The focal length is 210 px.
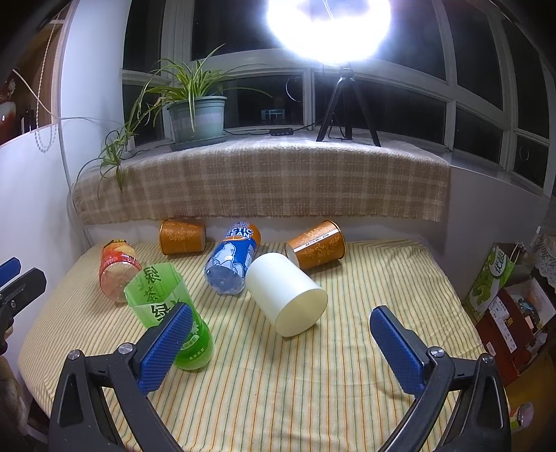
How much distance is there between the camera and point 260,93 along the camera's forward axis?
927mm

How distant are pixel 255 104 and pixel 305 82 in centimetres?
29.1

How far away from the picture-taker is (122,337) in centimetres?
23.1

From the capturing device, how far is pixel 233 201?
0.39m

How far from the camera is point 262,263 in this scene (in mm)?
276

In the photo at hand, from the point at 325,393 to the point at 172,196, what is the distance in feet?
1.39

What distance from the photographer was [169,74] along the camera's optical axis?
0.77m

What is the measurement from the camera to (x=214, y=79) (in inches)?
15.89

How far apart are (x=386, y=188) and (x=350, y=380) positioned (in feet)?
1.08

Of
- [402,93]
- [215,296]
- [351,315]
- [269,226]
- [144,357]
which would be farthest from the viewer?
[402,93]

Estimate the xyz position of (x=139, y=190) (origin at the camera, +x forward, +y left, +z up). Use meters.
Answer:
(0.384, 0.304, 0.109)

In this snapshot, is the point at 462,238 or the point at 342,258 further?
the point at 462,238

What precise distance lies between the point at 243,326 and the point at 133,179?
1.239ft

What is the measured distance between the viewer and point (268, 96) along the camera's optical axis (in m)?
0.94

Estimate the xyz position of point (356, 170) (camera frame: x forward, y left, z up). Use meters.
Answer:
(0.349, -0.137, 0.126)

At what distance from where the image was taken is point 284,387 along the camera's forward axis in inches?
7.60

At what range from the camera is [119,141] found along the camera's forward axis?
30.9 centimetres

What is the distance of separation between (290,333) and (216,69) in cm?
118.9

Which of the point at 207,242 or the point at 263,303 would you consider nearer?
the point at 263,303

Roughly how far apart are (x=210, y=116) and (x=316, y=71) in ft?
2.51

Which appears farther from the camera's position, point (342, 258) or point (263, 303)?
point (342, 258)

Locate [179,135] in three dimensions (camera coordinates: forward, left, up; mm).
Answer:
(418, 233, 248)

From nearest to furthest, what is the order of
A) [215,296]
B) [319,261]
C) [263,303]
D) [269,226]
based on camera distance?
[263,303], [215,296], [319,261], [269,226]
